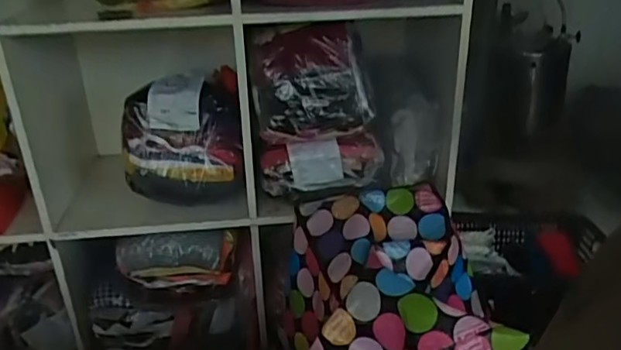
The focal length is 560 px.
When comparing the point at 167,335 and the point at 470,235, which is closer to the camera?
the point at 167,335

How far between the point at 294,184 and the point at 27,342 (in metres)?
0.725

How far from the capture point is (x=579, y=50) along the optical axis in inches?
101.29

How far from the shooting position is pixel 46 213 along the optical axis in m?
1.129

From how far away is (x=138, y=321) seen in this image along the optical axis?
1.310m

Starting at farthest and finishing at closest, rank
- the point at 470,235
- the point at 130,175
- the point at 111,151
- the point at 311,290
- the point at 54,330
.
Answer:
the point at 470,235
the point at 111,151
the point at 54,330
the point at 130,175
the point at 311,290

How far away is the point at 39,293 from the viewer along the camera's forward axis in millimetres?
1282

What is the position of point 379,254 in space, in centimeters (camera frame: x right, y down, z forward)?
(11.5, 13.1, 92.0)

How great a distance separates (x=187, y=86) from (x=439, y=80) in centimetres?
55.1

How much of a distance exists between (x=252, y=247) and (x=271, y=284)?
0.127 m

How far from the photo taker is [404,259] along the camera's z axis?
935 mm

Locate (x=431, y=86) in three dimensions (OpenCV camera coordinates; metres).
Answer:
(0.258, -0.189, 1.184)

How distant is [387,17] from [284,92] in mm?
269

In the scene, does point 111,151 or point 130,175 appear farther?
point 111,151

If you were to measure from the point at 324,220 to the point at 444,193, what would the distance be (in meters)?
0.400

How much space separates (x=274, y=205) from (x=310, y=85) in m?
0.273

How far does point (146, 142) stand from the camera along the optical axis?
1.147 m

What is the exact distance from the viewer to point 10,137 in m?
1.118

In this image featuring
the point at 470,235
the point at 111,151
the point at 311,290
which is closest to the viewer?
the point at 311,290

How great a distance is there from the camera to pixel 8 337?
4.203 feet

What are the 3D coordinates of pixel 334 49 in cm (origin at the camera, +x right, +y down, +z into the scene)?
(5.2, -27.1, 119.6)

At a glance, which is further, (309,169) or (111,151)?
(111,151)

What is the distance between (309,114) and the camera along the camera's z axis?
1.190m
